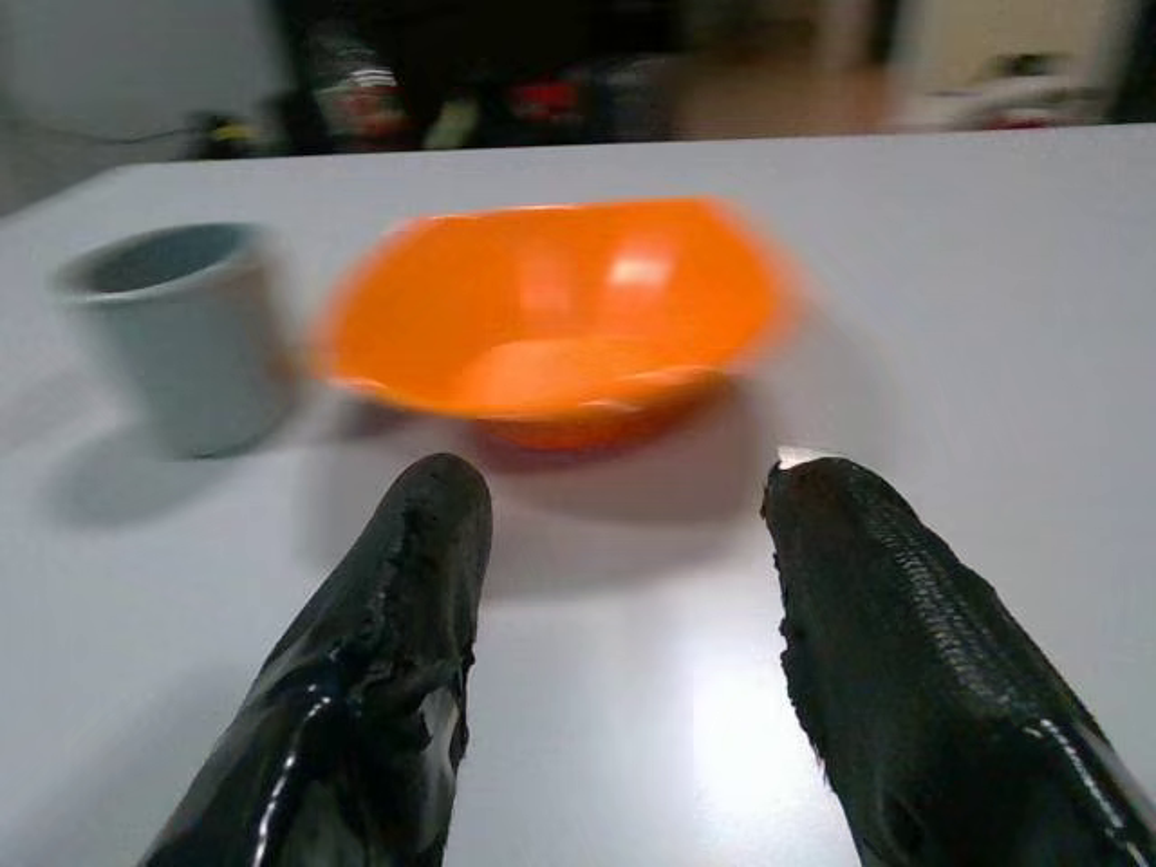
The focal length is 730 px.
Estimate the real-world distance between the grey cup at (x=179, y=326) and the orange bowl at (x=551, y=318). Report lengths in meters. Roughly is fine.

0.17 m.

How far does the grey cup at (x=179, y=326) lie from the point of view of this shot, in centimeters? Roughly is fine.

30 cm.

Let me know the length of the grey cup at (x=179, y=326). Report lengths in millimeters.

103 mm.

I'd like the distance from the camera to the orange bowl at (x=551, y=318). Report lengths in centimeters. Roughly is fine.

39 cm.

